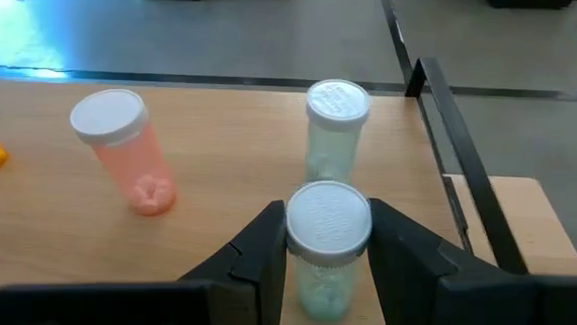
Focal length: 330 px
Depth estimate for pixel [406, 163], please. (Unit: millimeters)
190
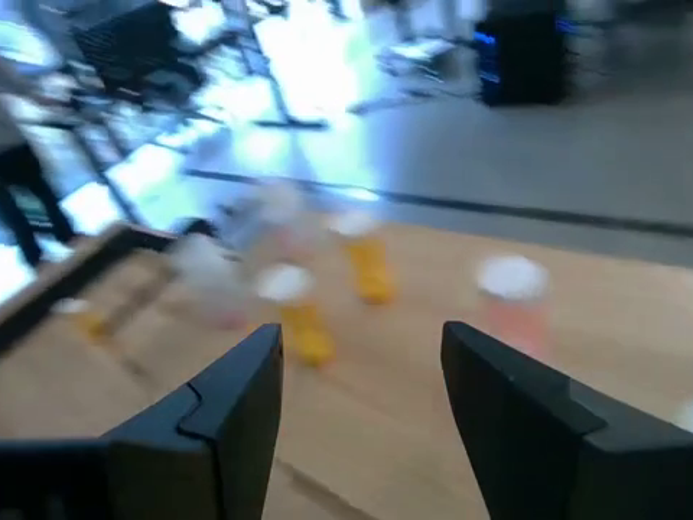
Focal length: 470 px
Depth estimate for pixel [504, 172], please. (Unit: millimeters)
2188
